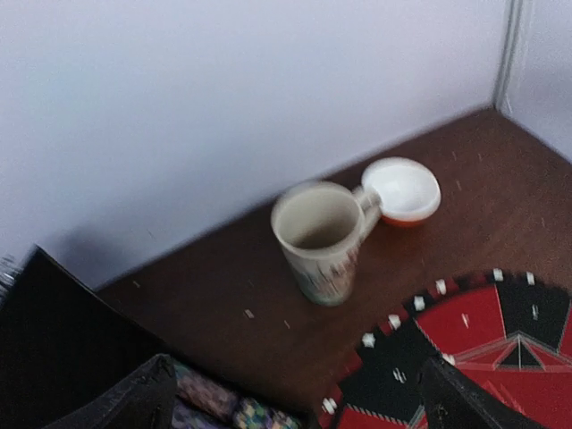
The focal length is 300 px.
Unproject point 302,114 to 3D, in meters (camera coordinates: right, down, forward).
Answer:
(0.013, -0.174, 0.462)

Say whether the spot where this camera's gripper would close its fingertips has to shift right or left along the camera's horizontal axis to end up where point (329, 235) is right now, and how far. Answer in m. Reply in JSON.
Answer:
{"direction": "right", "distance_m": 0.038}

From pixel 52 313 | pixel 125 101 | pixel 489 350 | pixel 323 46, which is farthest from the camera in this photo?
pixel 323 46

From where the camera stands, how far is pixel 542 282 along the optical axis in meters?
0.33

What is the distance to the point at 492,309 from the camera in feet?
1.06

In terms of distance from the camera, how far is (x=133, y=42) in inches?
10.92

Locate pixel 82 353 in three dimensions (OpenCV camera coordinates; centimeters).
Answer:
(-25.4, 15.6, 27.6)

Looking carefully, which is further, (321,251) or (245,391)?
(245,391)

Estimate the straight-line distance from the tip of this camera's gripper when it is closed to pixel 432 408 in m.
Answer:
0.05

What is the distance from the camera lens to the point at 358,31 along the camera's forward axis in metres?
0.40

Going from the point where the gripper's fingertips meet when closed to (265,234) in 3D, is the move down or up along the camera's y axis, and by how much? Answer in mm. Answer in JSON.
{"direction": "up", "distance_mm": 35}

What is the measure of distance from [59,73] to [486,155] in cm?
69.8

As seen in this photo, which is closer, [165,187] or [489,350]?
[489,350]

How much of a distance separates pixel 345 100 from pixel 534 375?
0.50 meters

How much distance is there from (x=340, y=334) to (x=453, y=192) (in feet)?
0.98

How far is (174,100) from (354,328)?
372 mm

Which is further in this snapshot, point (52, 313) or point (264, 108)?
point (264, 108)

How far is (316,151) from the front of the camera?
0.53m

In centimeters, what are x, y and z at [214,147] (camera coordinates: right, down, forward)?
(-11.9, -11.2, 43.0)

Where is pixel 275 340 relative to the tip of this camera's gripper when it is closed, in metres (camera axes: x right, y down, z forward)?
(-0.025, 0.095, 0.262)

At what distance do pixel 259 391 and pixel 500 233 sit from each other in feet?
1.35

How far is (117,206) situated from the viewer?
0.41m

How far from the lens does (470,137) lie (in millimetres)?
533

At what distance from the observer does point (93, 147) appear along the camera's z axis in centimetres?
33.4

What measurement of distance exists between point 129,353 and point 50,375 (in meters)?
0.11

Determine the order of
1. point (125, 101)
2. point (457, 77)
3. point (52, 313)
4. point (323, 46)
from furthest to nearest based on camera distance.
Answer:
point (457, 77) → point (323, 46) → point (125, 101) → point (52, 313)

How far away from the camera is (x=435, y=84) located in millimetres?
546
